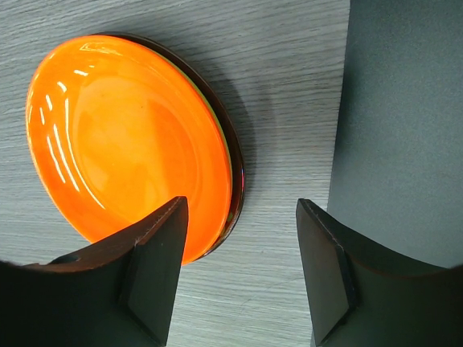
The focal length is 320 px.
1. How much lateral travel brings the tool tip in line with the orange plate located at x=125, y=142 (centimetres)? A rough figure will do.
left by 8
